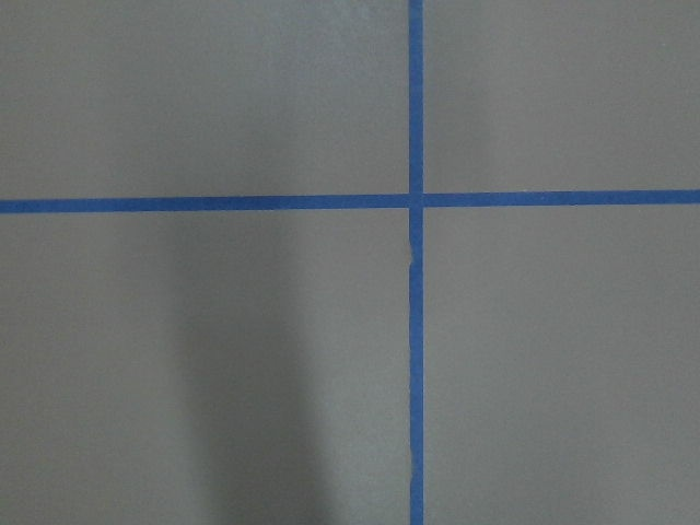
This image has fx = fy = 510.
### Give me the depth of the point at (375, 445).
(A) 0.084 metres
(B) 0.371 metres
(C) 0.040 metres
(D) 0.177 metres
(B)

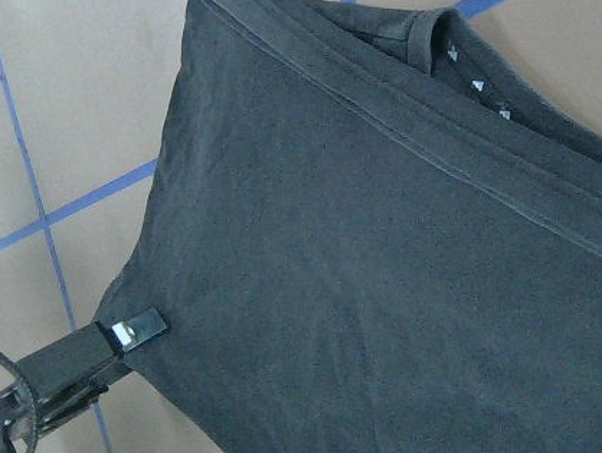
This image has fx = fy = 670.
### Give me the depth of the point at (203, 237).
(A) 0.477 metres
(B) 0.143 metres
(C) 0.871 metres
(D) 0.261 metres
(A)

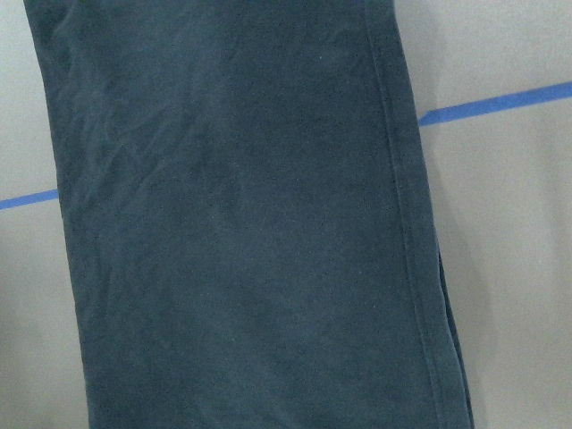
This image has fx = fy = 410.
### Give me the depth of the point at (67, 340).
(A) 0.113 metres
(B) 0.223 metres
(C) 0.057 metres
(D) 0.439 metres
(D)

